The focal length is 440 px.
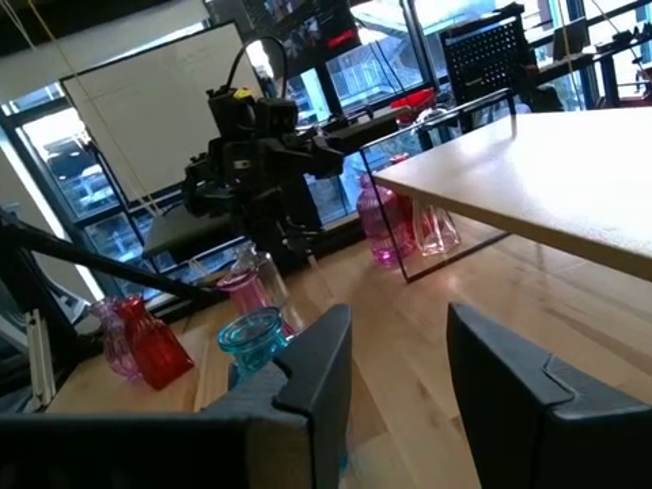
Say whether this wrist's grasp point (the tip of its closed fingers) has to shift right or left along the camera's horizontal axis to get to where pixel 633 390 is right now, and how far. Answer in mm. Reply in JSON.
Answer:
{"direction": "right", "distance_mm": 190}

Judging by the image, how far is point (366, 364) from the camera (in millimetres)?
432

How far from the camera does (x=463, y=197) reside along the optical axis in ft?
1.054

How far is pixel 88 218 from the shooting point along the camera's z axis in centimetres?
363.7

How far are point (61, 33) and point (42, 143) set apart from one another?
0.813m

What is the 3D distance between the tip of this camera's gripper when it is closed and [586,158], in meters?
0.266

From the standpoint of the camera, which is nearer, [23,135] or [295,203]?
[295,203]

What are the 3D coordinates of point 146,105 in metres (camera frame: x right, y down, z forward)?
(-1.247, -0.971, 3.160)

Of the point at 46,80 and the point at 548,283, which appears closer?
the point at 548,283

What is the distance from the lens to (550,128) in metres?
0.419

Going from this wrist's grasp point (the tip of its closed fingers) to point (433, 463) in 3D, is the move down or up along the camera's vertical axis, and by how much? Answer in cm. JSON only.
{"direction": "down", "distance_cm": 13.2}

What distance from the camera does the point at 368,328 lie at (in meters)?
0.495

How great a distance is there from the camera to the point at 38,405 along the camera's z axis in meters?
0.644

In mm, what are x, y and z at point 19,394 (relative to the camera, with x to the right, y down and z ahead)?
(-496, 244, 751)

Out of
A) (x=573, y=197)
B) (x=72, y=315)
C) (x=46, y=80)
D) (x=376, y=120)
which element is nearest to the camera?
(x=573, y=197)

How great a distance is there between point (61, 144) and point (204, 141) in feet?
3.753

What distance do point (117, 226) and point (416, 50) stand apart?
280.3cm

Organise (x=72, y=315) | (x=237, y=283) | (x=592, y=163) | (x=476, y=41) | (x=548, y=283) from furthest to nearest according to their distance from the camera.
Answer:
(x=476, y=41) → (x=72, y=315) → (x=548, y=283) → (x=237, y=283) → (x=592, y=163)

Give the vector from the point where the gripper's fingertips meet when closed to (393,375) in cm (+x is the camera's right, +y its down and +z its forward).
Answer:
(4.3, 10.2, 29.2)

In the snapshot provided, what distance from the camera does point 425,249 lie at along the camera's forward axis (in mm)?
609

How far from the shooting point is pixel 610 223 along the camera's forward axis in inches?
7.99

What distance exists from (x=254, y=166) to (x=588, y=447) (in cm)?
54.4

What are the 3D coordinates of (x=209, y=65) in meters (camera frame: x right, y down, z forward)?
(-0.809, -1.256, 3.153)

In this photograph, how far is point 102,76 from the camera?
3.108 m

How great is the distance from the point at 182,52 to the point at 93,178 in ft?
4.058

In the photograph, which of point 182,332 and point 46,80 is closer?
point 182,332

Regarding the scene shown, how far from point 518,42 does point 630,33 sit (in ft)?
2.675
